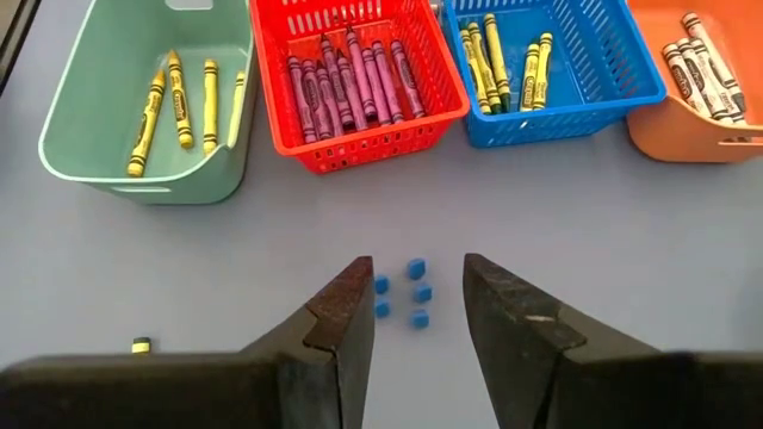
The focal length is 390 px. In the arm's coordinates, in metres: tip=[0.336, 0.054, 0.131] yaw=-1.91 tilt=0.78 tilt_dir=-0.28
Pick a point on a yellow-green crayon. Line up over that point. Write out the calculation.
Yellow-green crayon: pixel (491, 28)
Spot straight below the gripper: (410, 336)
Error right in the image ~ 0.068 m
Error up in the image ~ 0.227 m
Image right, in the arm's axes = (cos(yaw), sin(yaw)) = (cos(-1.91), sin(-1.91)) = (-0.333, -0.943)
Image up, in the arm's axes = (-sin(yaw), cos(yaw)) = (0.943, -0.333)
Move = error right * image right + error up * image up = 0.068 * (-0.333, -0.943) + 0.227 * (0.943, -0.333) = (0.191, -0.140) m
Target = tip + move = (0.336, 0.054) + (0.191, -0.140) = (0.527, -0.086) m
Length of the move = sqrt(0.191**2 + (-0.140)**2) = 0.237 m
Lined up before moving (within 0.02 m)? 0.237 >= 0.02, so no
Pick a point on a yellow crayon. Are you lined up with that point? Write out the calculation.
Yellow crayon: pixel (136, 166)
Spot straight below the gripper: (410, 336)
Error right in the image ~ -0.184 m
Error up in the image ~ 0.109 m
Image right, in the arm's axes = (cos(yaw), sin(yaw)) = (cos(-1.91), sin(-1.91)) = (-0.333, -0.943)
Image up, in the arm's axes = (-sin(yaw), cos(yaw)) = (0.943, -0.333)
Move = error right * image right + error up * image up = -0.184 * (-0.333, -0.943) + 0.109 * (0.943, -0.333) = (0.164, 0.137) m
Target = tip + move = (0.336, 0.054) + (0.164, 0.137) = (0.500, 0.191) m
Length of the move = sqrt(0.164**2 + 0.137**2) = 0.214 m
Lined up (within 0.02 m)? 0.214 >= 0.02, so no
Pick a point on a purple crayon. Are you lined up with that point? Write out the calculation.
Purple crayon: pixel (398, 54)
Spot straight below the gripper: (410, 336)
Error right in the image ~ -0.004 m
Error up in the image ~ 0.203 m
Image right, in the arm's axes = (cos(yaw), sin(yaw)) = (cos(-1.91), sin(-1.91)) = (-0.333, -0.943)
Image up, in the arm's axes = (-sin(yaw), cos(yaw)) = (0.943, -0.333)
Move = error right * image right + error up * image up = -0.004 * (-0.333, -0.943) + 0.203 * (0.943, -0.333) = (0.193, -0.064) m
Target = tip + move = (0.336, 0.054) + (0.193, -0.064) = (0.529, -0.010) m
Length of the move = sqrt(0.193**2 + (-0.064)**2) = 0.203 m
Lined up (within 0.02 m)? 0.203 >= 0.02, so no
